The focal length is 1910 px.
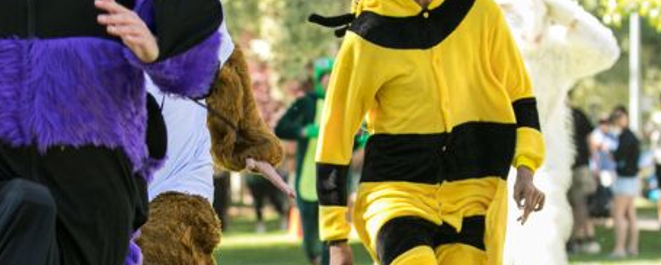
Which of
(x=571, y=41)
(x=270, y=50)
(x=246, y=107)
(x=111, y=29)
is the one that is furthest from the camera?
(x=270, y=50)

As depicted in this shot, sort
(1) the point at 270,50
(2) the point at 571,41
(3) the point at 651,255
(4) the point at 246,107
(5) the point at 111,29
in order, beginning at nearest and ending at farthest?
(5) the point at 111,29, (4) the point at 246,107, (2) the point at 571,41, (3) the point at 651,255, (1) the point at 270,50

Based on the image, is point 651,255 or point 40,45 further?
point 651,255

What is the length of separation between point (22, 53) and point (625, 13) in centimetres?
2077

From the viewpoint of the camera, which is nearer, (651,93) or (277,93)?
(277,93)

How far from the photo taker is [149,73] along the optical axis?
4974 millimetres

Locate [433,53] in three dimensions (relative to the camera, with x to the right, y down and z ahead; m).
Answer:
(0.40, -0.31, 7.38)

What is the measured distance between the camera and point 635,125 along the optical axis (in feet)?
151

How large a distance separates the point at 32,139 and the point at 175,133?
2.33 meters

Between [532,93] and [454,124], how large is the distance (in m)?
0.44

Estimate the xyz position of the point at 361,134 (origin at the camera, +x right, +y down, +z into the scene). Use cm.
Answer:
(30, 2, 1843)

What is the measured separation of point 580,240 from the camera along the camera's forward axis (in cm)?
2429

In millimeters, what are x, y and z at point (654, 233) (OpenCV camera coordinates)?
(4783, 1500, 27986)

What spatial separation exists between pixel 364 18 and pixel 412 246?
37.0 inches

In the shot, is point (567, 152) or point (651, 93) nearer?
point (567, 152)

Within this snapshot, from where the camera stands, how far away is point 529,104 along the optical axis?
7.64m

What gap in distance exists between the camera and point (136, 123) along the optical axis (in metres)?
5.11

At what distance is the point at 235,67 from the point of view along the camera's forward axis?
289 inches

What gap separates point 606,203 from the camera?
2774 cm

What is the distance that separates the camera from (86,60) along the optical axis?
194 inches

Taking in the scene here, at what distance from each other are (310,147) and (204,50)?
10955 millimetres

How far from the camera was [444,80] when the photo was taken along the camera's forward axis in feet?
24.2

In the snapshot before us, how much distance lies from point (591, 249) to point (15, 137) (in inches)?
766
